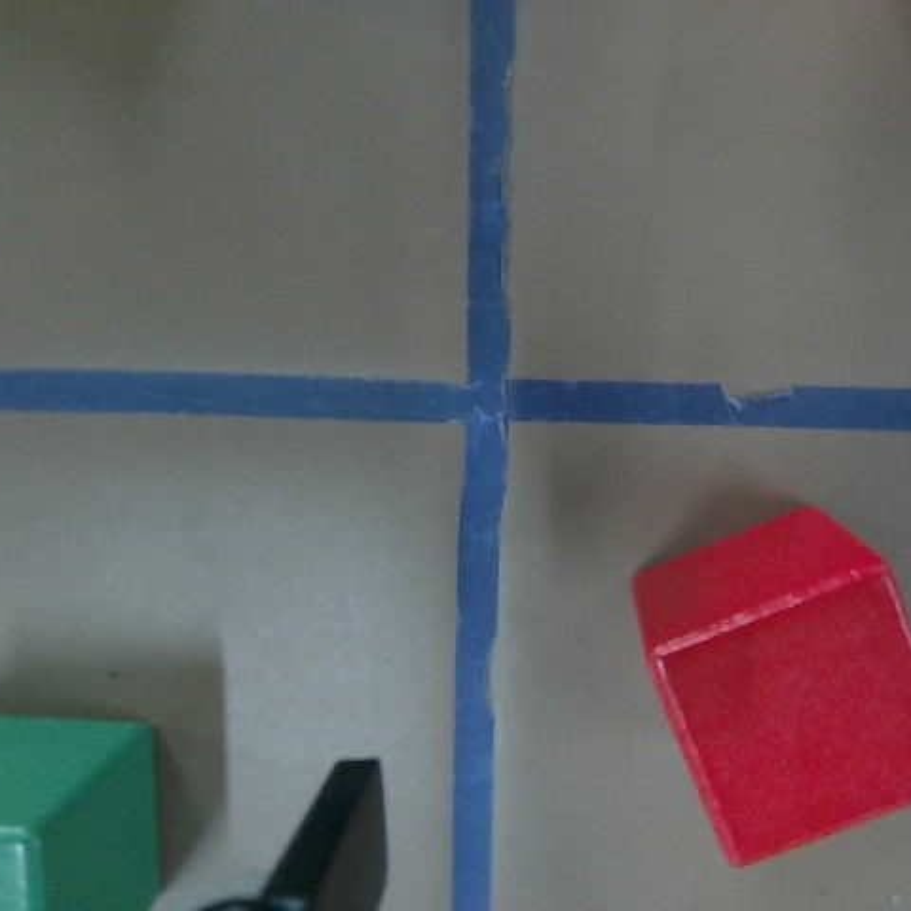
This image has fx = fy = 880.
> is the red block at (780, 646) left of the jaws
no
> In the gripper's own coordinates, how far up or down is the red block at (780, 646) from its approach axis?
up 22 mm
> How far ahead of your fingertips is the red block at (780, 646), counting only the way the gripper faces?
~8 mm
